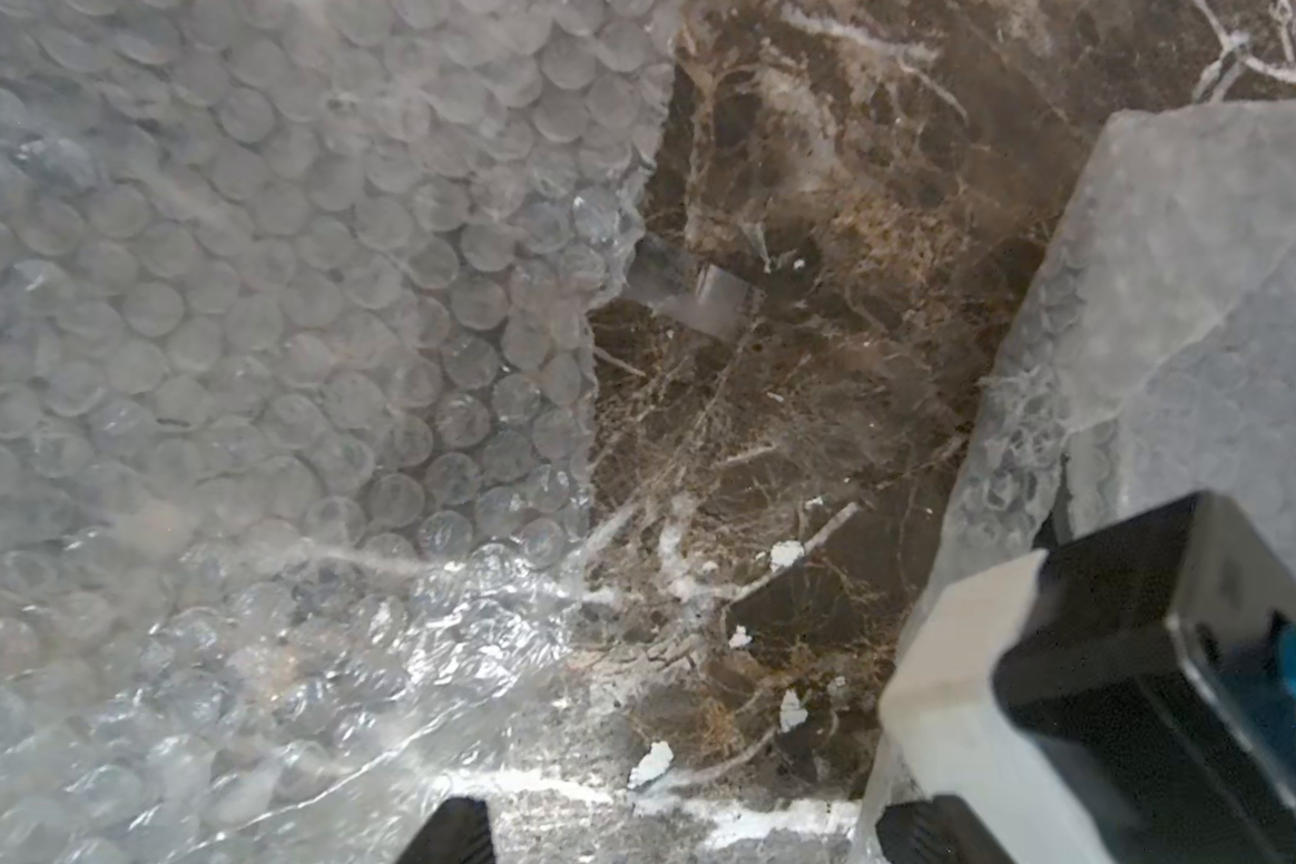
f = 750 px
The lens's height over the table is 17.1 cm.
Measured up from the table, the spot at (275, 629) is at 0.0 cm.
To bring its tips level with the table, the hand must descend 8.4 cm.
